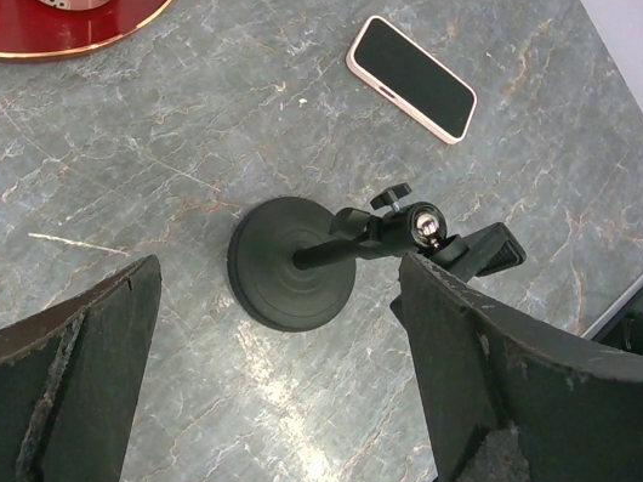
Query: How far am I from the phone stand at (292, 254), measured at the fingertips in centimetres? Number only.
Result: 23.9
